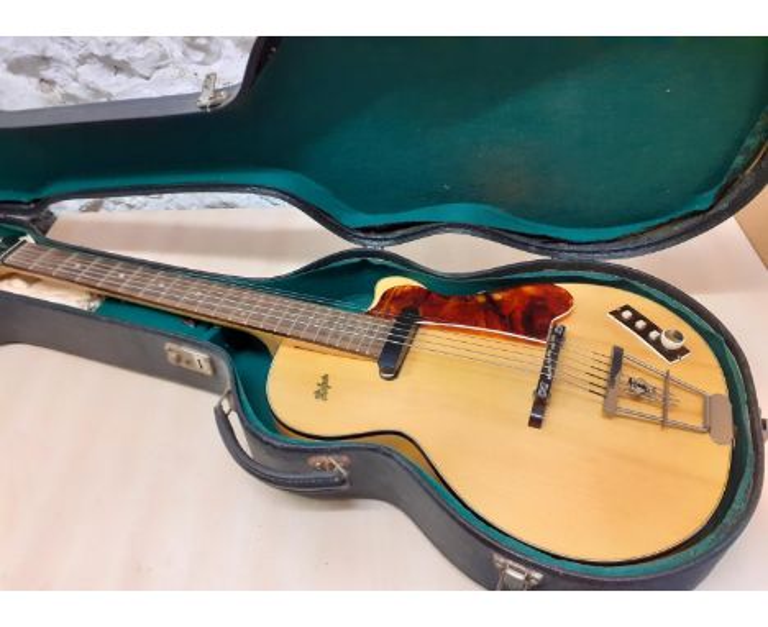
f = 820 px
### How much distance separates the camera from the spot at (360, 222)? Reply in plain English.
Looks like 85.0 cm.

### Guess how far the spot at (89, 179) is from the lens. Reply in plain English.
It's 86.9 cm away.

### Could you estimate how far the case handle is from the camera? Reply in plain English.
The camera is 69.0 cm from the case handle.

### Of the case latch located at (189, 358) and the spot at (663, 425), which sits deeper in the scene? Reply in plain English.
The case latch located at (189, 358) lies farther out.

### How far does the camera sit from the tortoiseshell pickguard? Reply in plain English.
78.8 cm.

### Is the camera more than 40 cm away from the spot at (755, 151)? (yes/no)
Yes

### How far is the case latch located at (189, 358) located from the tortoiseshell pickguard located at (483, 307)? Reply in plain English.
Roughly 28.7 cm.

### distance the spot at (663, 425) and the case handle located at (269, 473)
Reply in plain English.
The distance is about 33.3 cm.

